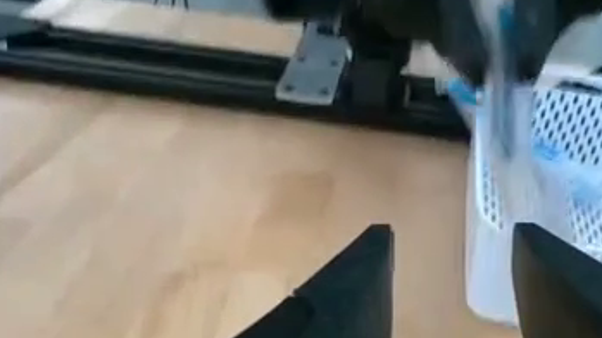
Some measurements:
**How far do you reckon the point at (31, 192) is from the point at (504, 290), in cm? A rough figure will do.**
33

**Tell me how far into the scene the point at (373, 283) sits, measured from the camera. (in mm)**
79

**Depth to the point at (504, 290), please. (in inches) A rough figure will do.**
12

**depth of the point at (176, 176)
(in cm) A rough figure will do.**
44

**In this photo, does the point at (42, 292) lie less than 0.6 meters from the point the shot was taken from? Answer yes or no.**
Yes.

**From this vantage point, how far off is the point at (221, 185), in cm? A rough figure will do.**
43

